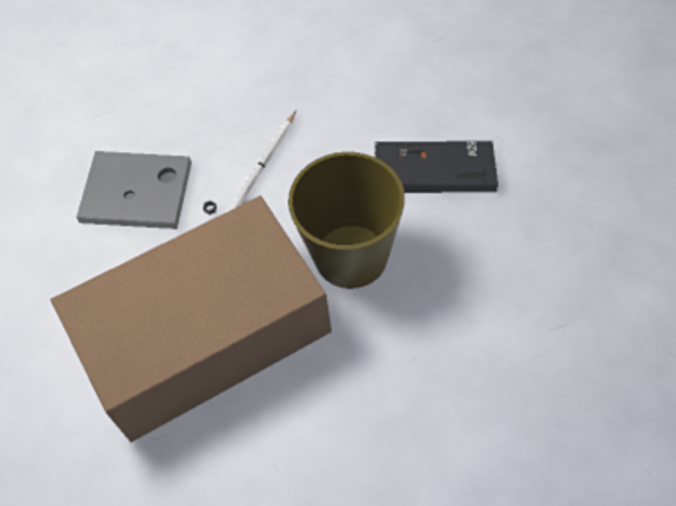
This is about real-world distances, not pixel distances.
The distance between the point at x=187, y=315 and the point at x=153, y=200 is 14.4 centimeters.
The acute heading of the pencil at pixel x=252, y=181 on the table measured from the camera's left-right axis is 64 deg.
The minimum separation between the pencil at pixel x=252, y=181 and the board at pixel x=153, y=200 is 3.1 centimeters.
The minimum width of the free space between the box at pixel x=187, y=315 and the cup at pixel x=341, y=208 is 0.7 centimeters.
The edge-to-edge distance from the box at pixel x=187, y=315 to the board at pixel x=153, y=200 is 4.6 centimeters.
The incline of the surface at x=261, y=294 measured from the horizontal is 0 deg.
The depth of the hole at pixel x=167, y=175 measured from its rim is 0.7 centimeters.
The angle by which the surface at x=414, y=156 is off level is 12 deg.
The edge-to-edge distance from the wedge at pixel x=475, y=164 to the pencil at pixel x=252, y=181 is 6.9 centimeters.
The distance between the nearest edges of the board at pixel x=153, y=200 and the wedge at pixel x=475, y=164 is 14.6 centimeters.
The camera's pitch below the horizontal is 60 deg.
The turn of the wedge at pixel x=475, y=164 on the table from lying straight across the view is 1 deg.
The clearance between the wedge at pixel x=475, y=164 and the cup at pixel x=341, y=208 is 3.0 centimeters.
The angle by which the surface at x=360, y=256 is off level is 81 deg.
